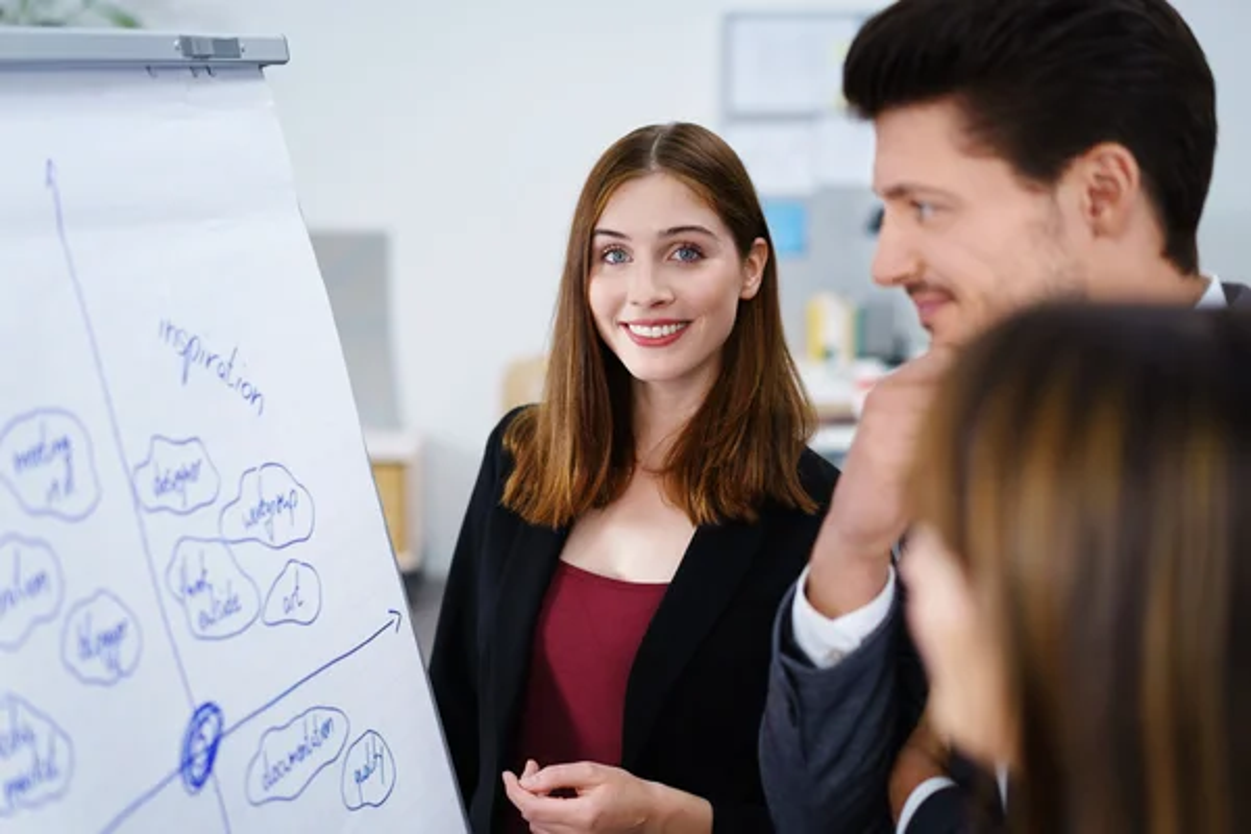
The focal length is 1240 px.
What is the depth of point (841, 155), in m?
4.34
